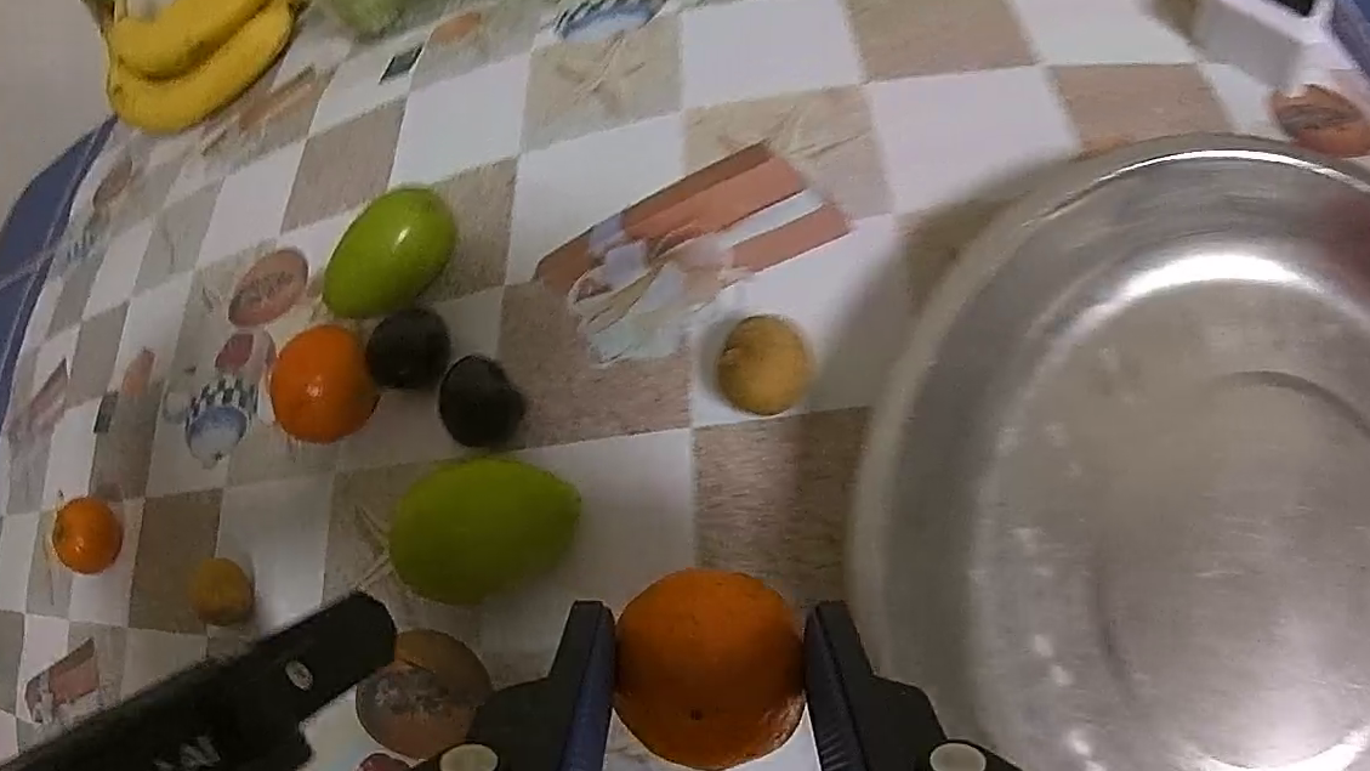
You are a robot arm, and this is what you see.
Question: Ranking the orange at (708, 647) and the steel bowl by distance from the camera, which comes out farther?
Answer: The steel bowl

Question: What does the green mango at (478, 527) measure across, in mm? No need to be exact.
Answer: 36 mm

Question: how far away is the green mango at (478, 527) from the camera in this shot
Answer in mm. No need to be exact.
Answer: 184 mm

